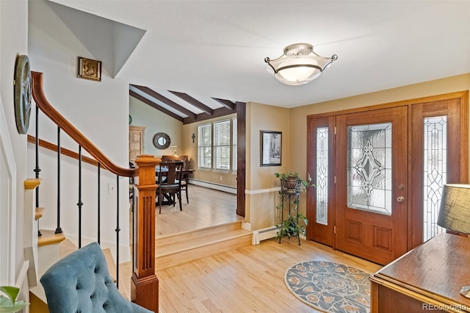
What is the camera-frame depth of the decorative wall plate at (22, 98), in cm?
114.6
